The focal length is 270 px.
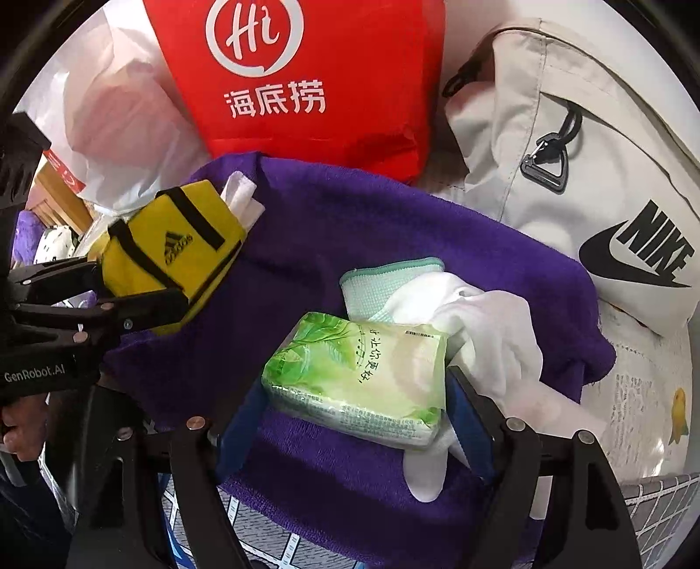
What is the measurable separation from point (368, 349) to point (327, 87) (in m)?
0.168

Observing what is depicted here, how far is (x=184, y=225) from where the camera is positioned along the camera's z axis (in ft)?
0.480

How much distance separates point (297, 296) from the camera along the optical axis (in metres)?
0.173

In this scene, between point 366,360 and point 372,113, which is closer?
point 366,360

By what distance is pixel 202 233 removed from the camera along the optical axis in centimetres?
15.7

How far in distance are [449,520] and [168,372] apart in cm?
19.7

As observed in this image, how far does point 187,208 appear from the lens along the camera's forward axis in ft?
0.485

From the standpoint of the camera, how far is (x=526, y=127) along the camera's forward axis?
0.409 ft

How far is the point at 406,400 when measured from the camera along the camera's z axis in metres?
0.095

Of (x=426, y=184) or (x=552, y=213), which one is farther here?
(x=426, y=184)

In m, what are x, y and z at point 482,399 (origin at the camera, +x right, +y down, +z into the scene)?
(0.045, 0.036, 0.083)

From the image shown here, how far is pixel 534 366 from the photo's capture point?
0.098 meters

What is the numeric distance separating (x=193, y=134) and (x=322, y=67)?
0.195 metres

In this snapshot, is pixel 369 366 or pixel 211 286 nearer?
pixel 369 366

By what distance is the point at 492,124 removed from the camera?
0.473 ft

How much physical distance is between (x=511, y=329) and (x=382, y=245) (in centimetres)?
10.8

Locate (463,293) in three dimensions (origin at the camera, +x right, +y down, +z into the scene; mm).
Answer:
(53, -2, 126)
